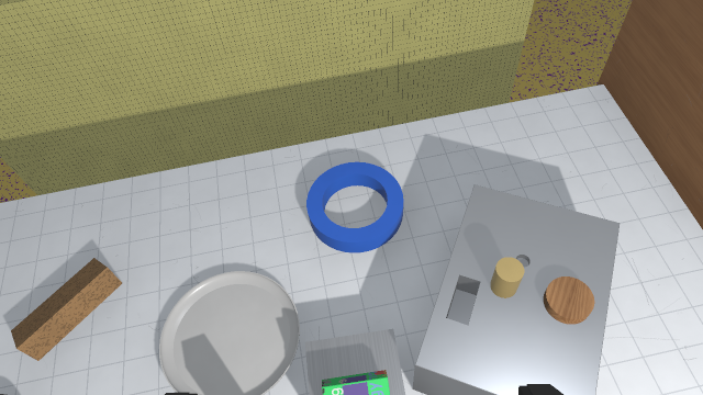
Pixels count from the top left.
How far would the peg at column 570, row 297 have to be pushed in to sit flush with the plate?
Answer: about 11 mm
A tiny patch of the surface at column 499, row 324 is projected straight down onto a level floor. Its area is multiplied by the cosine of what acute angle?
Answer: about 0°
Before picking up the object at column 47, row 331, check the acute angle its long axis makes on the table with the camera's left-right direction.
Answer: about 52°
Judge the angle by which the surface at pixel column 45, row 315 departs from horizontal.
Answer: about 35°
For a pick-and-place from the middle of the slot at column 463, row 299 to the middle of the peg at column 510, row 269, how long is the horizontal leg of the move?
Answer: about 40 mm
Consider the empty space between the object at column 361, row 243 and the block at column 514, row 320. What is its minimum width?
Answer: about 71 mm
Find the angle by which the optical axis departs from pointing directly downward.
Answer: about 35°
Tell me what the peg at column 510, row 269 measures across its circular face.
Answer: about 24 mm
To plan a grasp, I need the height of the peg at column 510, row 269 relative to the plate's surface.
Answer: about 34 mm
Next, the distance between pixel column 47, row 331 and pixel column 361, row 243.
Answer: about 338 mm
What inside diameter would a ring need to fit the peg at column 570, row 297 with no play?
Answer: about 41 mm
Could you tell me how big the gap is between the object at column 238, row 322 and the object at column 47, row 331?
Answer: about 78 mm
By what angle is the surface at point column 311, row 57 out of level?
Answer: about 90°
